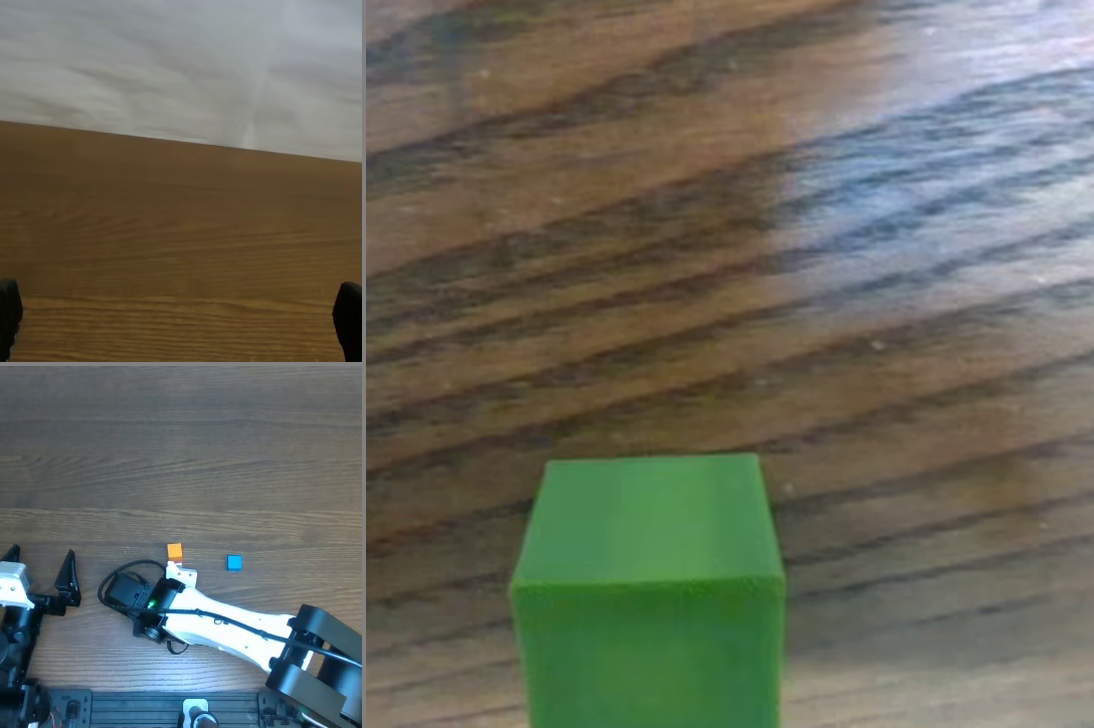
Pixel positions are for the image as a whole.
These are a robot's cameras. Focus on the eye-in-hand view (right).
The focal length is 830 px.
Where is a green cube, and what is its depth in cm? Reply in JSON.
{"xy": [650, 616], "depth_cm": 8.0}
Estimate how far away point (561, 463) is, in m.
0.101
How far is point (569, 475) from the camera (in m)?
0.098
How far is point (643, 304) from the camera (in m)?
0.094
